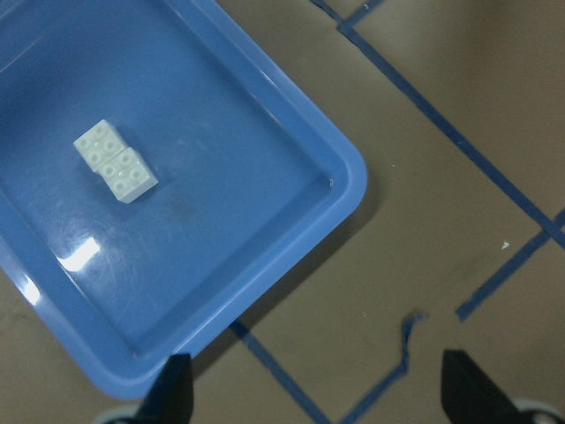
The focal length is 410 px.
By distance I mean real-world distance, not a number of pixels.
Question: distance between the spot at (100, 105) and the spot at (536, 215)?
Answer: ~37.7 cm.

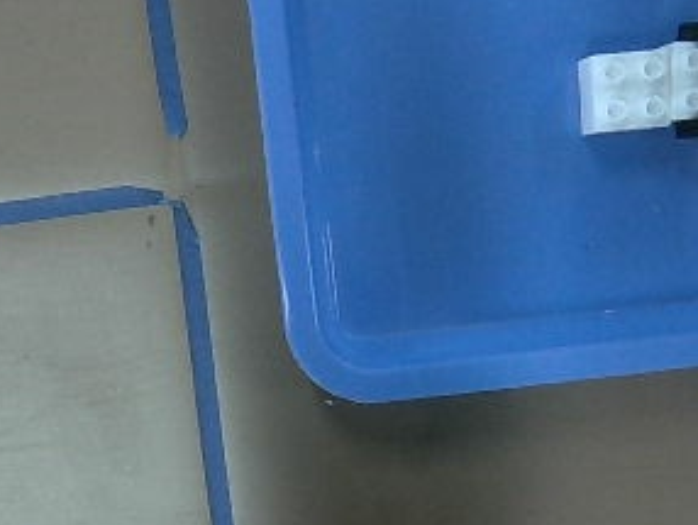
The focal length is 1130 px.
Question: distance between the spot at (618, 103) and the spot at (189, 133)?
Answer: ~18.3 cm.

